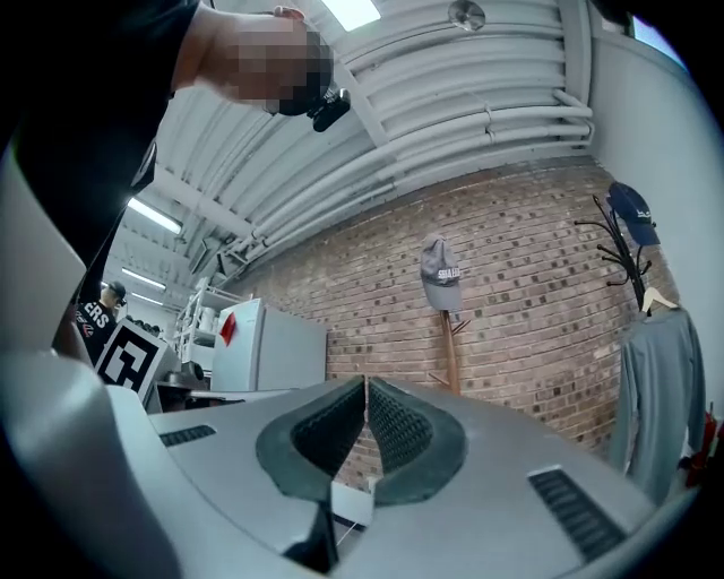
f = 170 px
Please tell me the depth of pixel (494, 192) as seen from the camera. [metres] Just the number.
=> 0.952
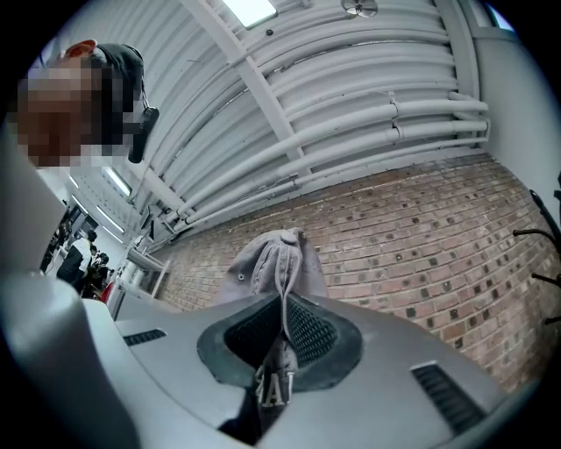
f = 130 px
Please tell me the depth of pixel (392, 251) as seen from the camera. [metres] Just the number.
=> 0.501
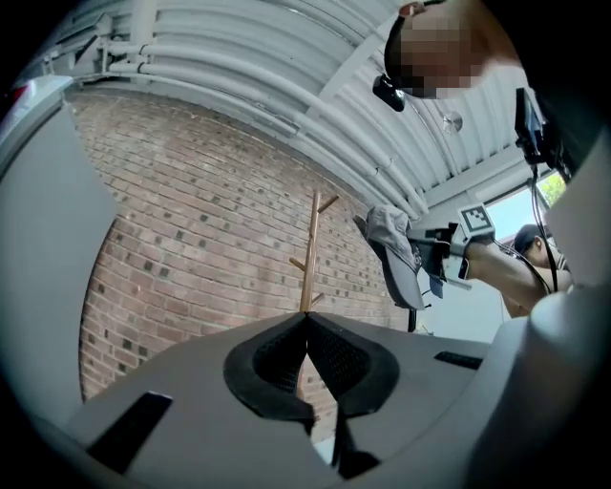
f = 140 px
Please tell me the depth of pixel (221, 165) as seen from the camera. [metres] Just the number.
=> 0.730
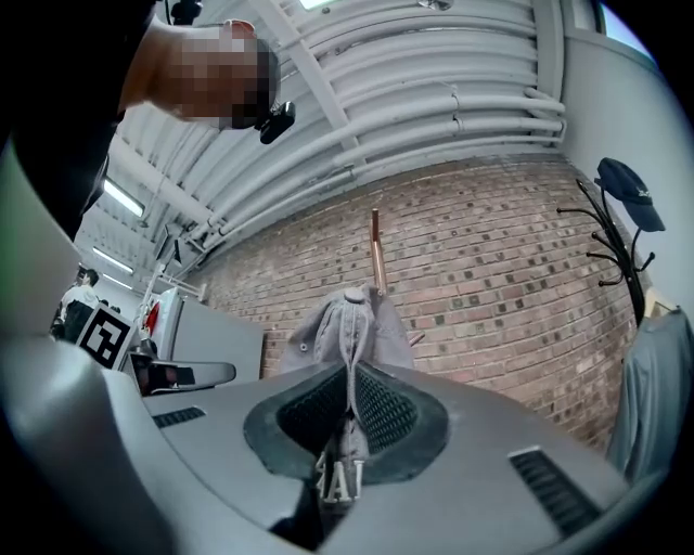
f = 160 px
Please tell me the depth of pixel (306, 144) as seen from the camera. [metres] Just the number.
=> 1.206
